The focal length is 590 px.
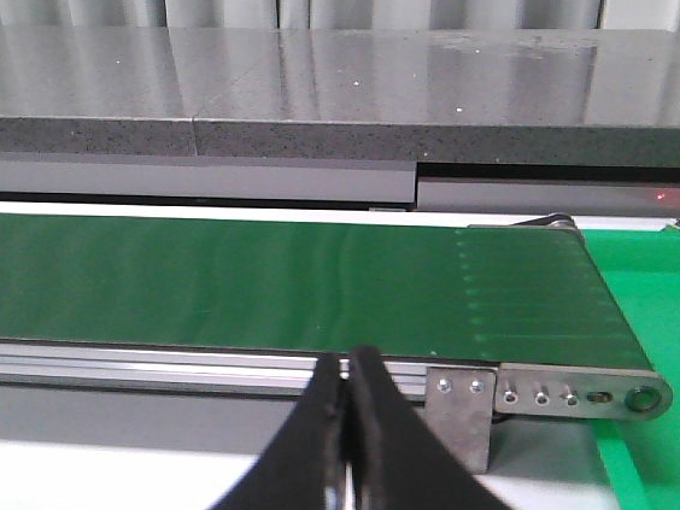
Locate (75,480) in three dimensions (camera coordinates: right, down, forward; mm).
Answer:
(-140, 119, 322)

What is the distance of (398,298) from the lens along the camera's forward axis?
13.50 inches

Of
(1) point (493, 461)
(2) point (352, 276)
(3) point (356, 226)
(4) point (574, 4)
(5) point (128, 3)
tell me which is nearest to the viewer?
(1) point (493, 461)

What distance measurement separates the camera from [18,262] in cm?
38.5

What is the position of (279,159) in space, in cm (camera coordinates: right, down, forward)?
(-6.2, -9.6, 59.7)

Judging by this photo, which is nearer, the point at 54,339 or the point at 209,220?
the point at 54,339

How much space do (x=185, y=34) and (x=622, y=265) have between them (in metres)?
0.855

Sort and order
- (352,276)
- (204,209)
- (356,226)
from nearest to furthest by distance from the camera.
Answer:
(352,276) → (356,226) → (204,209)

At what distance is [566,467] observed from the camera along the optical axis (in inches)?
12.75

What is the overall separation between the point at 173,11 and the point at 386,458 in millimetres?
1219

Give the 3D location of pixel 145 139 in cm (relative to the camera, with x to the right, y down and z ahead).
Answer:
(-19.4, -11.6, 59.1)

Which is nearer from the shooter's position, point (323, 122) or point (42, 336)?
point (42, 336)

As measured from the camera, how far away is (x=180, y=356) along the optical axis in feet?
1.003

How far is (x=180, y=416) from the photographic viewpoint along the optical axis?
0.361 metres

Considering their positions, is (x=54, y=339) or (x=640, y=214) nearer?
(x=54, y=339)

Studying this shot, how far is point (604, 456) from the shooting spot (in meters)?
0.289

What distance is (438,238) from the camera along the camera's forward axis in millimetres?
407

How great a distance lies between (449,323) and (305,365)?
81mm

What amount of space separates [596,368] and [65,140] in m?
0.535

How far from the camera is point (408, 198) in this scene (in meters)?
0.610

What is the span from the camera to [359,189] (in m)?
0.609

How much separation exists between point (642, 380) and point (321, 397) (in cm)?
23.9

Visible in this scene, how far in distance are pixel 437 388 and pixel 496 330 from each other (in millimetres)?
46
